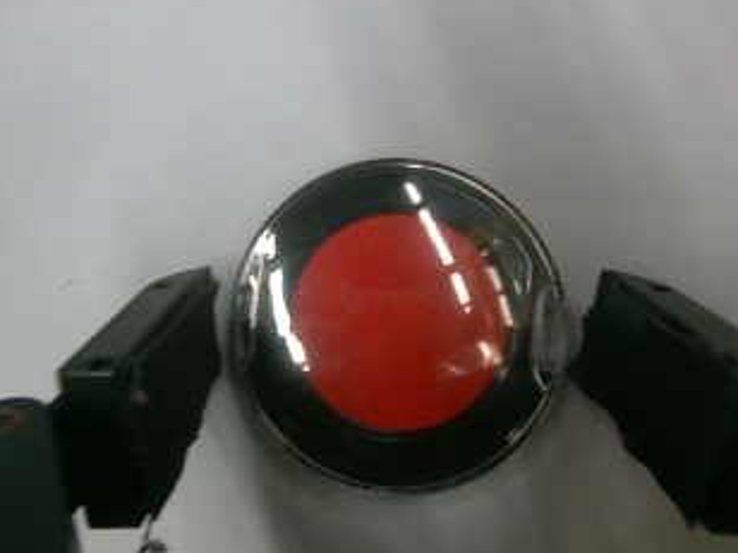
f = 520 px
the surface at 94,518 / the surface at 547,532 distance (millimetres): 80
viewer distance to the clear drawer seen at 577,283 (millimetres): not found
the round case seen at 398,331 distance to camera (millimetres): 97
